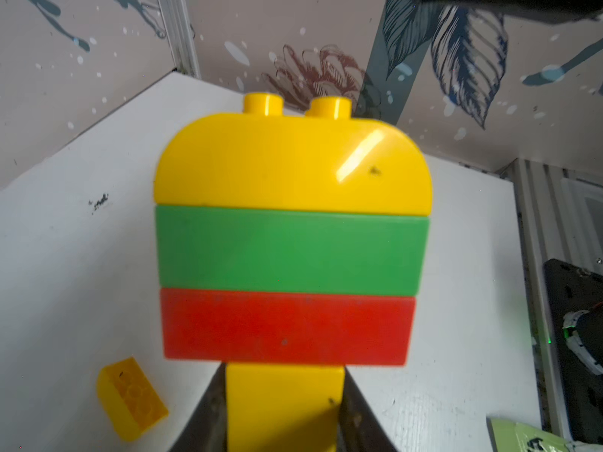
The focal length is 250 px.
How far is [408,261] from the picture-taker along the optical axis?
66mm

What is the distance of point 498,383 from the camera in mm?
281

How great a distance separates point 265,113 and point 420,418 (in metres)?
0.30

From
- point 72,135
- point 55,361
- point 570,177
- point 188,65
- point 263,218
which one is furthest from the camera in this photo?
point 188,65

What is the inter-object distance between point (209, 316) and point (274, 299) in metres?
0.02

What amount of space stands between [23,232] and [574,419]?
25.30 inches

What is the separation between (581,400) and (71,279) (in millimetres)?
551

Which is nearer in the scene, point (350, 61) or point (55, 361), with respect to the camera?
point (55, 361)

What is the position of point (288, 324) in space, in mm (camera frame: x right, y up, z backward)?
(-4, -24, -67)

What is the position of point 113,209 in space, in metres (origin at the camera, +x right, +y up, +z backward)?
(-0.266, 0.021, -0.337)

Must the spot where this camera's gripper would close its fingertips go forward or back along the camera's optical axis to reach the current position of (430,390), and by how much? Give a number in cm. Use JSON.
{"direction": "forward", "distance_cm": 17.3}

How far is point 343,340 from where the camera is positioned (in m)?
0.07

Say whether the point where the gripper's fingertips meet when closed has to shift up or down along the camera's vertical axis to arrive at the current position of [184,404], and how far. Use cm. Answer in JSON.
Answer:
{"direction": "down", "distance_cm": 10.7}

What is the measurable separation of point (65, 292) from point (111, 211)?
4.40 inches

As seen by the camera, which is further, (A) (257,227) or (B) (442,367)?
(B) (442,367)

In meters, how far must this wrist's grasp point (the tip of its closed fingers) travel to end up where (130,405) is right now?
0.19

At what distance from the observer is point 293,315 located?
0.219 feet

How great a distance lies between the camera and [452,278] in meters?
0.34

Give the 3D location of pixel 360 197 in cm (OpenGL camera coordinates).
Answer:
(1.4, 0.7, -6.3)

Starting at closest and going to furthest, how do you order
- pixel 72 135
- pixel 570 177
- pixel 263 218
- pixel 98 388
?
1. pixel 263 218
2. pixel 98 388
3. pixel 72 135
4. pixel 570 177

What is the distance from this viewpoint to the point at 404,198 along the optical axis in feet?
0.21

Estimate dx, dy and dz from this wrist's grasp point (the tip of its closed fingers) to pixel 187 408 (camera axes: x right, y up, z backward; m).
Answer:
(-0.098, -0.110, -0.134)

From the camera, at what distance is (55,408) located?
0.22 metres

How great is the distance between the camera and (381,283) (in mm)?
67

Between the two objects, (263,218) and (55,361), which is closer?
(263,218)

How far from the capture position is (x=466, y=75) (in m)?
0.43

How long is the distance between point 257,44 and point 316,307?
22.69 inches
